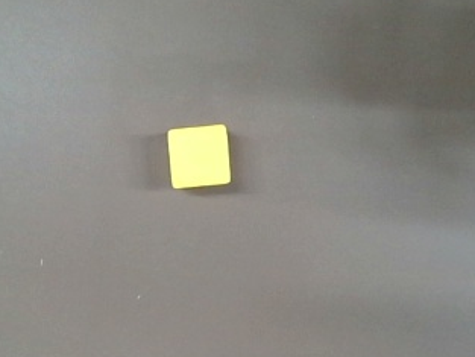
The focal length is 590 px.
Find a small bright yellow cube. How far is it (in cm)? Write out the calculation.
Location: (199, 149)
Edges: (197, 126), (202, 185)
Size in pixels = √((202 - 197)² + (185 - 126)²) = 59 px
True size ≈ 4.9 cm
Distance from the camera = focal length · true size / size in pixels = 590 · 4.9 / 59 = 49.0 cm
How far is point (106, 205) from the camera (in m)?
0.551
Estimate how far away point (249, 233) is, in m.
0.551
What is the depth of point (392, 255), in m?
0.550
